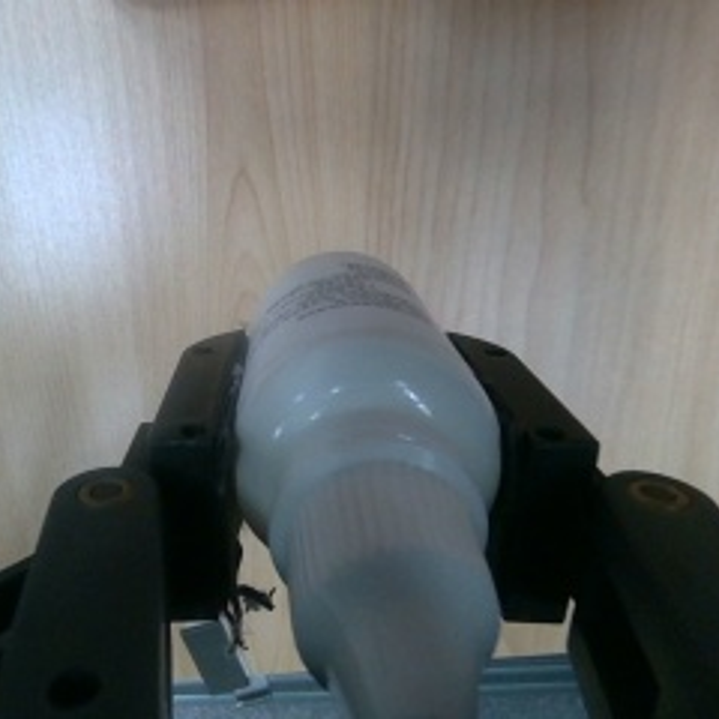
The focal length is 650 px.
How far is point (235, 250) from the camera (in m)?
0.246
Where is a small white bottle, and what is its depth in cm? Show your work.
Position in the image: (363, 426)
Edge pixels: (238, 485), (495, 485)
Size in pixels = 495 - 238 = 257 px
True size ~ 3.1 cm
Depth = focal length * true size / size in pixels = 650 * 3.1 / 257 = 7.8 cm
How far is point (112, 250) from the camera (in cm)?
24.4
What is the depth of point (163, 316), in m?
0.254
